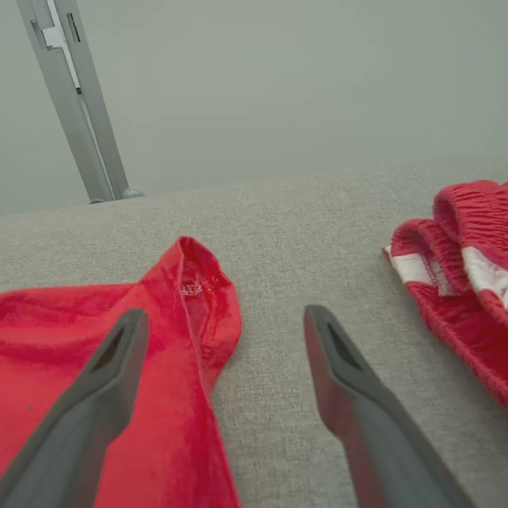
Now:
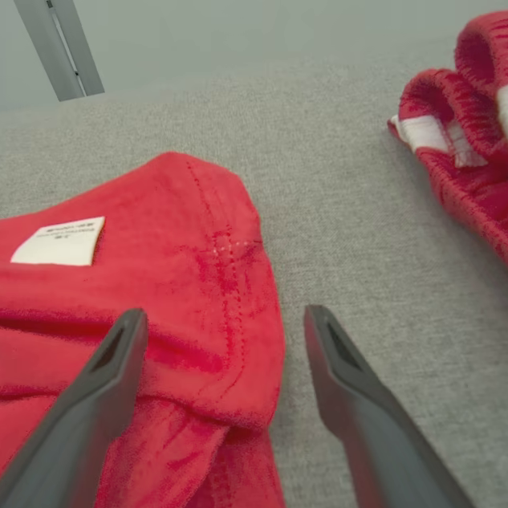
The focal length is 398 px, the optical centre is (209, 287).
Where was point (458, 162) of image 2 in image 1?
[441, 292]
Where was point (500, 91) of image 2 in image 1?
[464, 250]
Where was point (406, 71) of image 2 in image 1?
[397, 198]
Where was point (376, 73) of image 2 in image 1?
[372, 198]
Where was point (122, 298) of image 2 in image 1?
[172, 407]
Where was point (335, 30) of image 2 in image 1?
[333, 139]
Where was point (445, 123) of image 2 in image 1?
[429, 259]
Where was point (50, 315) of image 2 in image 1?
hidden
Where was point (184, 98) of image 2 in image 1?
[209, 214]
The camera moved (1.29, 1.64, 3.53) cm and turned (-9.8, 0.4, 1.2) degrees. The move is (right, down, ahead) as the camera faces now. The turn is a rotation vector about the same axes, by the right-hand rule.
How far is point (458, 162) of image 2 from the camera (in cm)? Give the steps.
In image 1: (441, 292)
Lens distortion: small
With the camera's turn undone = (441, 292) rotated by (9.8, -0.4, -1.2) degrees = (440, 219)
Parallax in y = 219 − 162 = 57 px
Pixels from centre = 219 − 287 = -68 px
Depth = (focal length × move down − pixels from centre × move ahead) / parallax = (398 × 1.64 − (-68) × 3.53) / 57 = (652.72 − (-240.04)) / 57 = 892.76 / 57 = 15.7 cm
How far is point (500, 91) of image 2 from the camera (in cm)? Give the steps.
In image 1: (464, 250)
Lens distortion: too large to triangulate
Depth ≈ 12.1 cm
